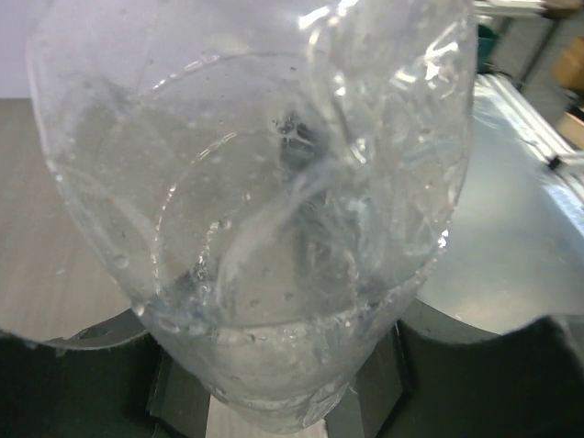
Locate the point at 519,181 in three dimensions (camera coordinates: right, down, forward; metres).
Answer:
(0.407, -0.067, 0.639)

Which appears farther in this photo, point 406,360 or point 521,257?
point 521,257

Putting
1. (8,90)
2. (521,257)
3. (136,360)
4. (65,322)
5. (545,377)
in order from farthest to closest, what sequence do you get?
(8,90) → (521,257) → (65,322) → (136,360) → (545,377)

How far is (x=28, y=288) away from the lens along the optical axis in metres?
0.419

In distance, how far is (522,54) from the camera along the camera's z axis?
2360 mm

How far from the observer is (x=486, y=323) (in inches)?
17.82

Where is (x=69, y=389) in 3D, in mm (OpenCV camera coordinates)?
(-31, 24, 50)

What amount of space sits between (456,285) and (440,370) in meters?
0.476

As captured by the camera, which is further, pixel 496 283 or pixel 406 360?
pixel 496 283

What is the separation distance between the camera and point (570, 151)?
689 millimetres

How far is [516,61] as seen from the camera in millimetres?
2327

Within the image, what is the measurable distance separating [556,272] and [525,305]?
3.60 inches

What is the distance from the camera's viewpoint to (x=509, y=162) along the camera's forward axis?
0.671m

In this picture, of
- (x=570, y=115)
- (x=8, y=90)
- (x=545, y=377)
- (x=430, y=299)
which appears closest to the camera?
(x=545, y=377)

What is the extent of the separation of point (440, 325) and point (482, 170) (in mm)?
657

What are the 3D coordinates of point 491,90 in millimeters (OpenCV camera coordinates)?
(471, -303, 843)

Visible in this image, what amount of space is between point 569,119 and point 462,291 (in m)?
2.339

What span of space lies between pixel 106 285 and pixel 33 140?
31.7cm

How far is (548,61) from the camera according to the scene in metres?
2.613

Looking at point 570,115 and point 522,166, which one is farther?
point 570,115

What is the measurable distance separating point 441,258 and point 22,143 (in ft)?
2.197

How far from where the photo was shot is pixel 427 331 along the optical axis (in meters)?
0.073

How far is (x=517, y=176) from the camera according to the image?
646mm
